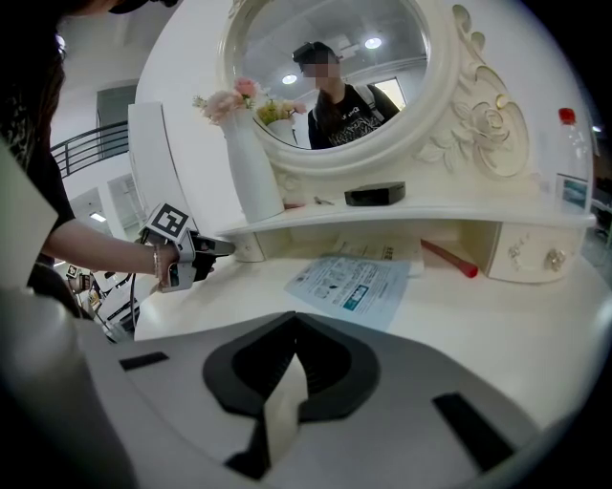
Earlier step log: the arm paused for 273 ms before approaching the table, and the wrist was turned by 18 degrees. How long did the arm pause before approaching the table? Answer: The arm paused for 273 ms.
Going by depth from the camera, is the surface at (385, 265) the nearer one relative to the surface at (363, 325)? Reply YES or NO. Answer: NO
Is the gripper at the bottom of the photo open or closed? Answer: The gripper looks closed, with its jaws meeting around a thin pale piece.
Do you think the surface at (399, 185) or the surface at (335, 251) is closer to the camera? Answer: surface at (399, 185)
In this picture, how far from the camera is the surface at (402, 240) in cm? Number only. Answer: 21.8
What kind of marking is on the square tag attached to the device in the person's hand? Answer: It has a black-and-white blocky marker pattern, like a fiducial code.
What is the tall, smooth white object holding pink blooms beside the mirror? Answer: It is a vase with flowers in it.
